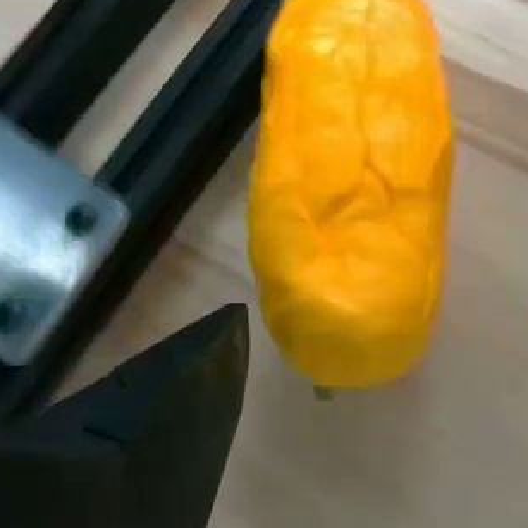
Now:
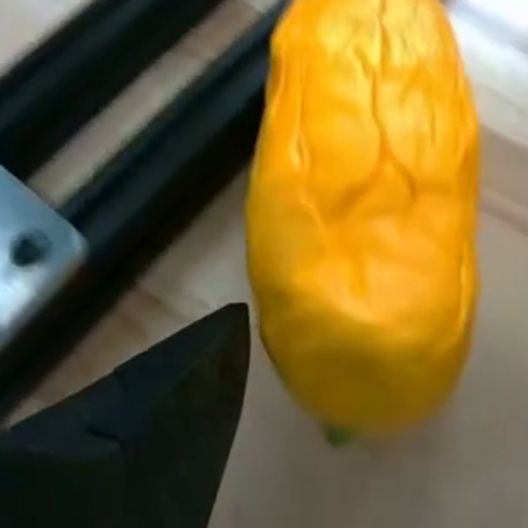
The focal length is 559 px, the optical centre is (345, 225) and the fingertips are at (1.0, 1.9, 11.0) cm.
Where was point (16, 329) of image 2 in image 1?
[81, 287]
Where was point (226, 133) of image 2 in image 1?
[231, 100]
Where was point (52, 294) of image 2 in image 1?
[107, 254]
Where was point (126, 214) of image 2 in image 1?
[156, 182]
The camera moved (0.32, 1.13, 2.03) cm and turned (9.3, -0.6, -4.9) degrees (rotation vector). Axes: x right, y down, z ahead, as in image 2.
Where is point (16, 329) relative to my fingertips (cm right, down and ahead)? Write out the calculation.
In image 1: (81, 287)
Lens distortion: small
Without the rotation = (81, 287) rotated by (-9.3, 0.6, 4.9) degrees = (72, 357)
Shift in x = 72 − 16 = 56 px
Pixels from centre = 72 − 345 = -273 px
Depth = (focal length × move right − pixels from centre × move ahead) ÷ shift = (559 × 0.32 − (-273) × 2.03) ÷ 56 = (178.88 − (-554.19)) ÷ 56 = 733.07 ÷ 56 = 13.1 cm
Right of the camera = (x − centre x) × depth ÷ focal length = (16 − 345) × 13.1 ÷ 559 = -7.7 cm
Down from the camera = (y − centre y) × depth ÷ focal length = (329 − 225) × 13.1 ÷ 559 = 2.4 cm
From the fingertips = (right, down, depth) − fingertips = (-7.7, 2.4, 13.1) − (1.0, 1.9, 11.0) = (-8.7, 0.5, 2.1) cm
Would closing now pinch that exact spot? no
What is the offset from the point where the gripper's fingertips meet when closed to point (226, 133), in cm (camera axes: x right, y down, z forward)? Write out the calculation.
In image 1: (231, 100)
Lens distortion: small
Without the rotation = (231, 100) rotated by (-9.3, 0.6, 4.9) degrees = (247, 184)
Shift in y = 184 − 133 = 51 px
Pixels from centre = 184 − 225 = -41 px
Depth = (focal length × move down − pixels from centre × move ahead) ÷ shift = (559 × 1.13 − (-41) × 2.03) ÷ 51 = (631.67 − (-83.23)) ÷ 51 = 714.9 ÷ 51 = 14.0 cm
Right of the camera = (x − centre x) × depth ÷ focal length = (226 − 345) × 14.0 ÷ 559 = -3.0 cm
Down from the camera = (y − centre y) × depth ÷ focal length = (133 − 225) × 14.0 ÷ 559 = -2.3 cm
From the fingertips = (right, down, depth) − fingertips = (-3.0, -2.3, 14.0) − (1.0, 1.9, 11.0) = (-4.0, -4.2, 3.0) cm
Would closing now pinch that exact spot? no
